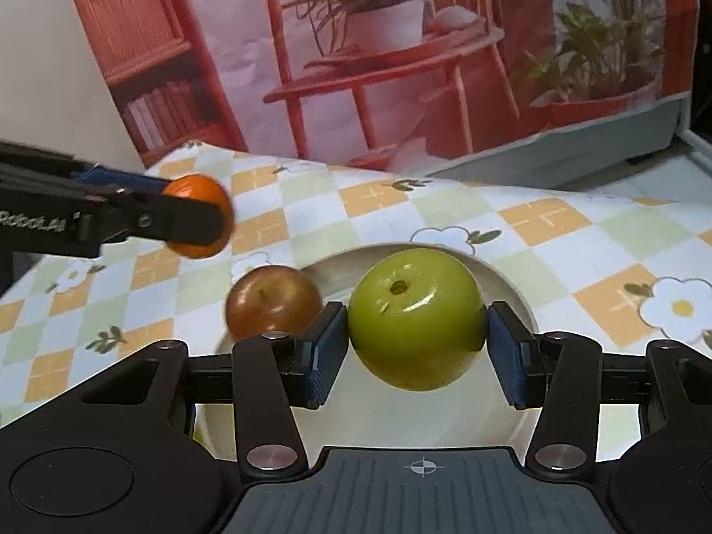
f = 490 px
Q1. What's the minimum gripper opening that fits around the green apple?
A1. 39 mm

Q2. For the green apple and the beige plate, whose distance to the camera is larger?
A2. the beige plate

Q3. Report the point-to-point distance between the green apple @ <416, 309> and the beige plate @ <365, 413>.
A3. 156 mm

